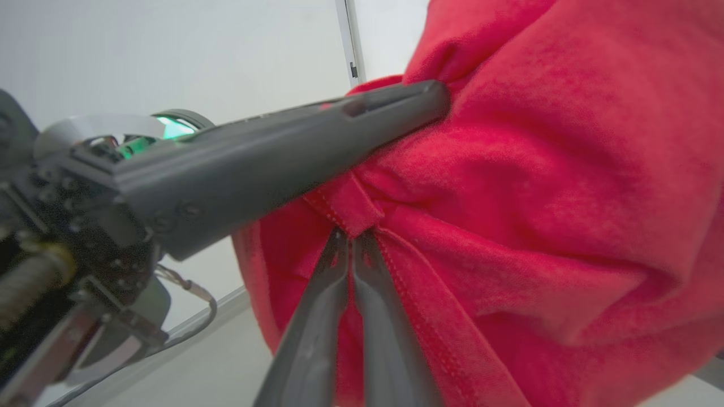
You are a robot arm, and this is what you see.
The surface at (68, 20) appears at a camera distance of 42 cm.
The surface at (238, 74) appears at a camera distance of 58 cm.
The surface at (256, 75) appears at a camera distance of 60 cm.
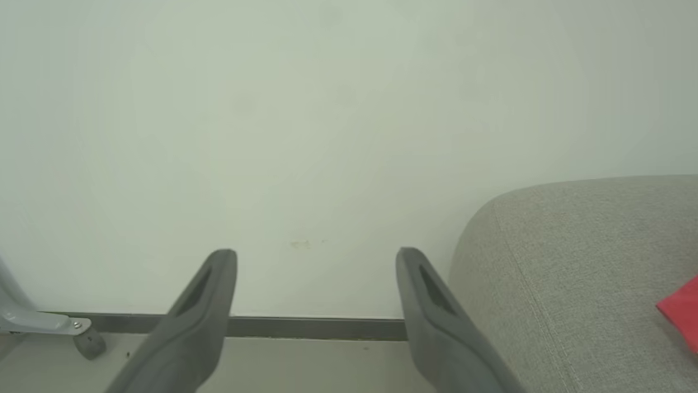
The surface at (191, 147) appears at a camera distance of 61 cm.
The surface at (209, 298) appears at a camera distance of 9 cm.
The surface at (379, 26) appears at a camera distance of 52 cm.
